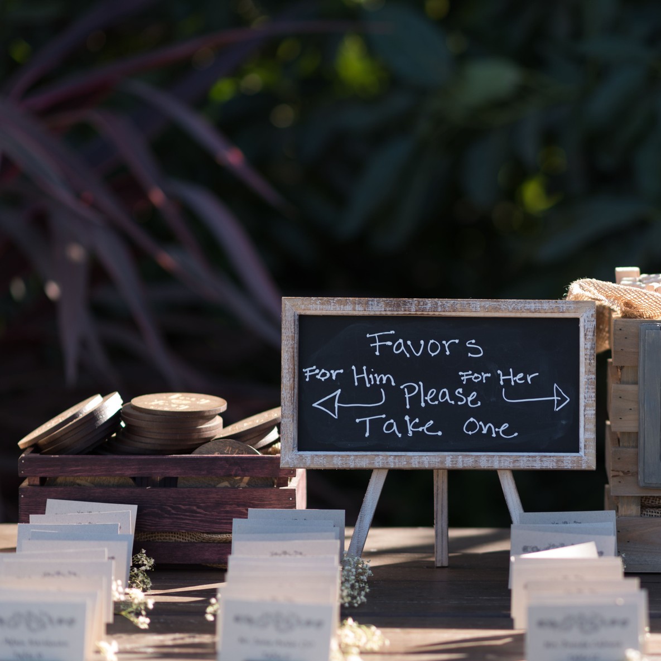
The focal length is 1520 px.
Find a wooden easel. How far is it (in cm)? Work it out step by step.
Position in the image: (439, 510)
Edges: (353, 525), (519, 497)
Span in the image = √((519 − 353)² + (525 − 497)²) = 168 px
Actual span ≈ 16.0 cm
Depth = focal length × actual span ÷ span in the image = 1520 × 16.0 ÷ 168 = 144.8 cm
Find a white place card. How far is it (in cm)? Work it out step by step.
Position in the image: (567, 592)
Edges: (517, 602), (638, 582)
Span in the image = √((638 − 517)² + (602 − 582)²) = 123 px
Actual span ≈ 10.1 cm
Depth = focal length × actual span ÷ span in the image = 1520 × 10.1 ÷ 123 = 124.8 cm
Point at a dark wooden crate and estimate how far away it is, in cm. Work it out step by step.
Position in the image: (164, 493)
Edges: (20, 485), (303, 503)
Span in the image = √((303 − 20)² + (503 − 485)²) = 284 px
Actual span ≈ 26.9 cm
Depth = focal length × actual span ÷ span in the image = 1520 × 26.9 ÷ 284 = 144.0 cm
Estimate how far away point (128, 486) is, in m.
1.46
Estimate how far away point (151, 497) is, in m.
1.44
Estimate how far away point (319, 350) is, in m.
1.44
